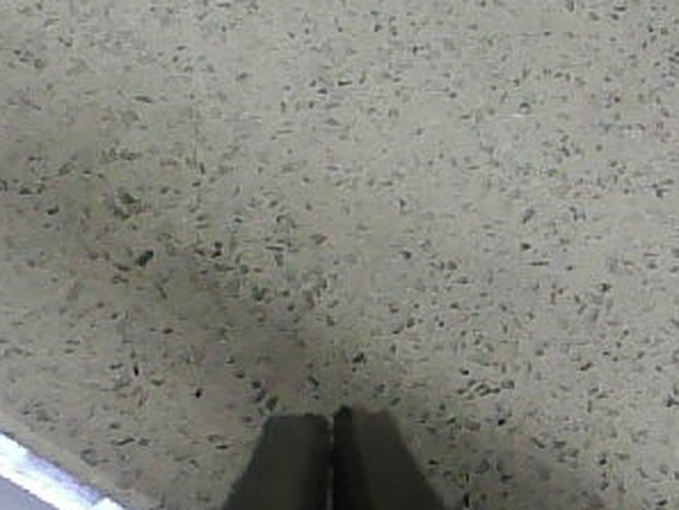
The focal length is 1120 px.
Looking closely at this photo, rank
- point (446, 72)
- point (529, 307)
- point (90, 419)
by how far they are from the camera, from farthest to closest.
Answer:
1. point (446, 72)
2. point (529, 307)
3. point (90, 419)

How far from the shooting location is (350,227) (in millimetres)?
232

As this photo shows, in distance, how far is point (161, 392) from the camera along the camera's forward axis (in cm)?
21.1

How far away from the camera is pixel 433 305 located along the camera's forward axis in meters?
0.226

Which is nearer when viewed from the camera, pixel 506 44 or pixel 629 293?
pixel 629 293

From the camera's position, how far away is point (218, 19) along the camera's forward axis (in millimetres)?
254

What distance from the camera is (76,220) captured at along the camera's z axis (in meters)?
0.225

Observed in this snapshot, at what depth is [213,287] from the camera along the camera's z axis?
0.730 ft

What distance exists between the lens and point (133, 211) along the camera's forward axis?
228mm

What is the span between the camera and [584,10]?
26.9 cm

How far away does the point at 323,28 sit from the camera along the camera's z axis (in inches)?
10.10

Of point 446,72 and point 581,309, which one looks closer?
point 581,309

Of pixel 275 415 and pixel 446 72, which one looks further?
pixel 446 72

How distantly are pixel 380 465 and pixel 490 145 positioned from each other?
0.512ft

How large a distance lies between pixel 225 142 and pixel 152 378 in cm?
5.5

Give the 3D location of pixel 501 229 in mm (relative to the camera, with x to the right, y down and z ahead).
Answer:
(34, -5, 236)

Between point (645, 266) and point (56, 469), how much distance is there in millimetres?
125

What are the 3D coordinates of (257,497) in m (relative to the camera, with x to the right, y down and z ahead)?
(-0.007, 0.020, 0.094)

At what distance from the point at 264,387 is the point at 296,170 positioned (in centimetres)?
4.9

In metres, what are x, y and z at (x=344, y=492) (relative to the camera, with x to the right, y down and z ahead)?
(0.000, 0.020, 0.095)

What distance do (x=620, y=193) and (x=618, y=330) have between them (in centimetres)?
3.3

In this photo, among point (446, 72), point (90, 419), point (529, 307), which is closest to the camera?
point (90, 419)
